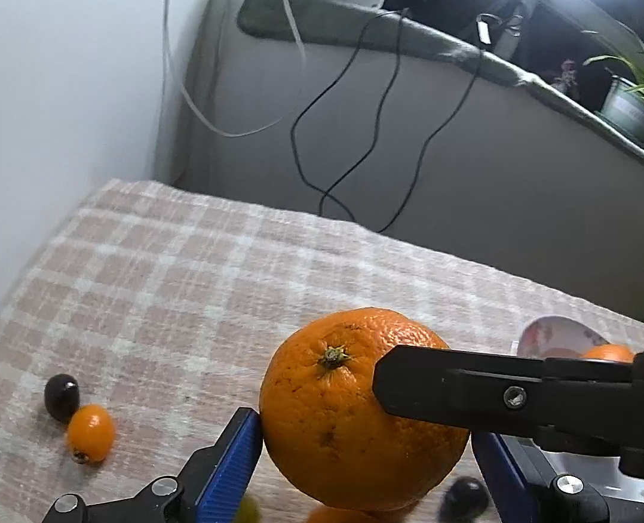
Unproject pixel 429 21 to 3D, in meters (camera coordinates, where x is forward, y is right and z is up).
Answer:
(0.469, 0.149, 0.383)

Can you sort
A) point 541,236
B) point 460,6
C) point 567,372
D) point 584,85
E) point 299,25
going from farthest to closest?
point 584,85 > point 541,236 > point 460,6 > point 299,25 > point 567,372

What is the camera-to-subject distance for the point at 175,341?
0.201 m

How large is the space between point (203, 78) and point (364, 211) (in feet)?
1.145

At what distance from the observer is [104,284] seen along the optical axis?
21.8 cm

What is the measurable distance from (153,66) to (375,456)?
0.450m

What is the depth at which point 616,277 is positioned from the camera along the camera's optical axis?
2.149 ft

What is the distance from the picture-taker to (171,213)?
28.7cm

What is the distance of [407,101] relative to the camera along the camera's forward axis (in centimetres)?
48.6

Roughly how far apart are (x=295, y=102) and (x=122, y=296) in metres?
0.390

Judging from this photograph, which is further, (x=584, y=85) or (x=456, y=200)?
(x=584, y=85)

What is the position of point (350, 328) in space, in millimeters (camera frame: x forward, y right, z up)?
(115, 9, -21)

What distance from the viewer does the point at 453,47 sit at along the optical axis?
43.7 cm

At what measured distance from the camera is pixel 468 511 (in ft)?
0.466

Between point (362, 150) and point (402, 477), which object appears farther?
point (362, 150)

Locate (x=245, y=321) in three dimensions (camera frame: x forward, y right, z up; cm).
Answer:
(22.4, -4.8, -3.6)

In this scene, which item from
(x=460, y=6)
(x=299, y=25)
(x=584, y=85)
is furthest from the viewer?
(x=584, y=85)

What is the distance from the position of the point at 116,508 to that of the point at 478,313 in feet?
0.946

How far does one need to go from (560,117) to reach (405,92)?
0.850 feet

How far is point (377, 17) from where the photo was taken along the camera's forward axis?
1.401 ft

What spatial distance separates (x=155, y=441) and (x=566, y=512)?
6.81 inches

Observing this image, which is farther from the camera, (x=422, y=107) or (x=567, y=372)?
(x=422, y=107)

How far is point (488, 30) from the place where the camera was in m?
0.474
